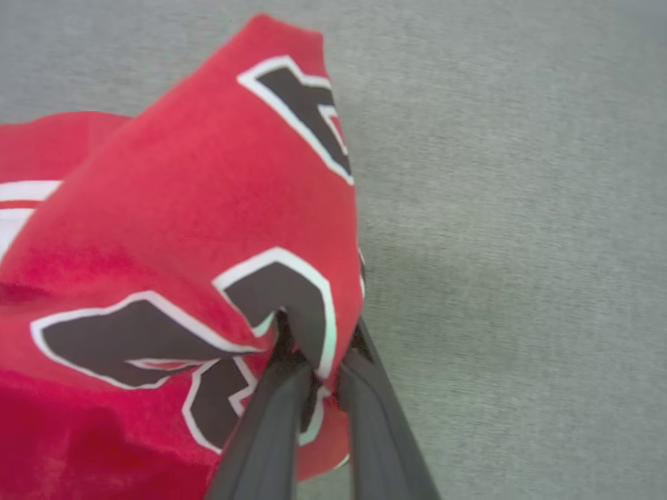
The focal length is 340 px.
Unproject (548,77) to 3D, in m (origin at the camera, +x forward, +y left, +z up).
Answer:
(0.201, -0.126, 0.101)

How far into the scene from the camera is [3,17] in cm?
17.8

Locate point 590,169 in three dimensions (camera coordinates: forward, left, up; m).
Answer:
(0.189, -0.140, 0.044)

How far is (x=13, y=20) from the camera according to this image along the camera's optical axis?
177 millimetres

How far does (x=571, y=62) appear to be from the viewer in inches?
8.14

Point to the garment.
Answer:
[176,229]

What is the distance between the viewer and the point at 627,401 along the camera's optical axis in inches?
6.64

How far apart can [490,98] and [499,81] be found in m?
0.014

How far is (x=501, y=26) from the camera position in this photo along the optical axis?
20.8cm

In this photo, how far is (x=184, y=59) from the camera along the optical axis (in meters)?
0.178

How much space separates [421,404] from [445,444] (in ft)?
0.069

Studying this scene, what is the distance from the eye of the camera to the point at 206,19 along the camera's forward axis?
0.187 meters

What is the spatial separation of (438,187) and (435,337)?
0.243 ft

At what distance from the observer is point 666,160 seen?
199 millimetres

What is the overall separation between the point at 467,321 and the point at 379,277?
0.047m
